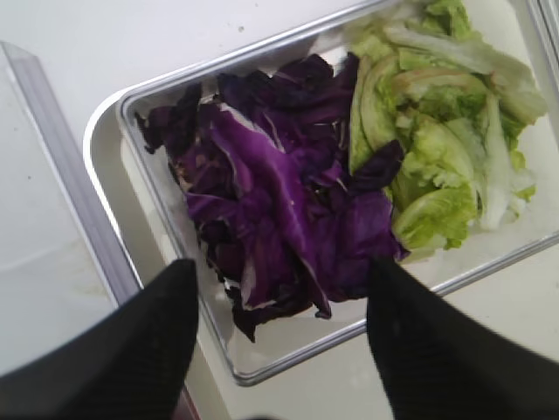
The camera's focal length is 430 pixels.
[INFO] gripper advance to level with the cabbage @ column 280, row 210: 7.5 cm.
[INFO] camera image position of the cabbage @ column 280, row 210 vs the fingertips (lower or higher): Higher.
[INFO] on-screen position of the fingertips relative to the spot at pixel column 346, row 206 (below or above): Below.
